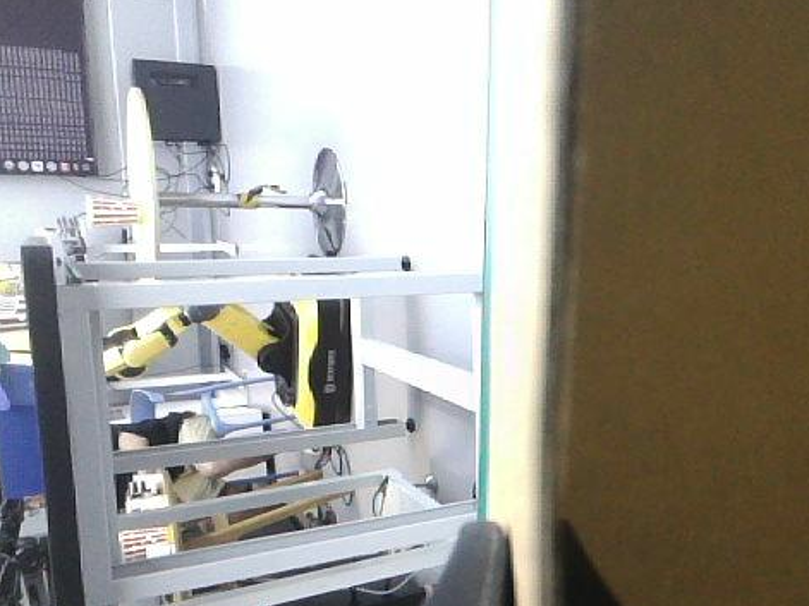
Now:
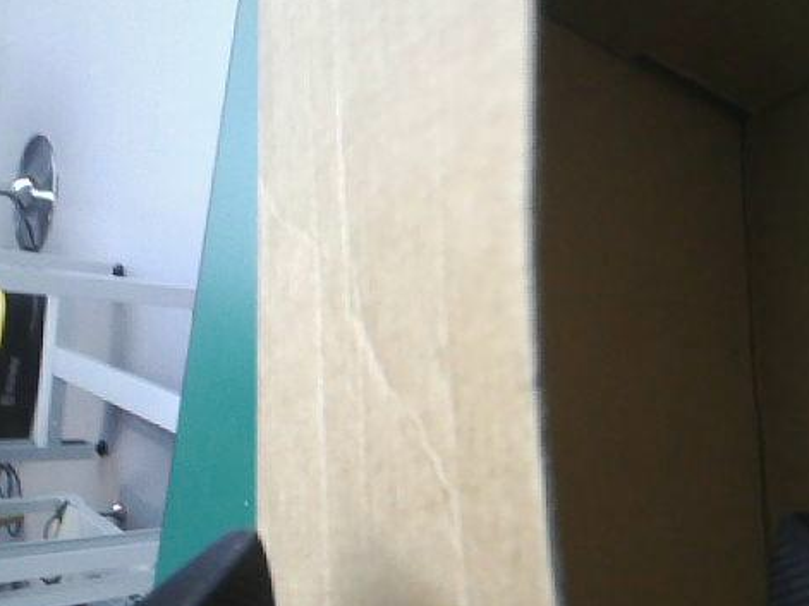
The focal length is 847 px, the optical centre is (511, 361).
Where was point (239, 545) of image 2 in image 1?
on the gripper
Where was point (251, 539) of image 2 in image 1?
on the gripper
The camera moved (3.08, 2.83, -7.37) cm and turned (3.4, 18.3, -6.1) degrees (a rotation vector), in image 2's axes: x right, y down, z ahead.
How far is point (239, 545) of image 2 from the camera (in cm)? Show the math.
Match in image 1: it moves with the camera, so can't triangulate
Estimated depth ≈ 10.8 cm
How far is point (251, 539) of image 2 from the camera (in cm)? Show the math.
Match in image 1: it moves with the camera, so can't triangulate
Estimated depth ≈ 11.2 cm
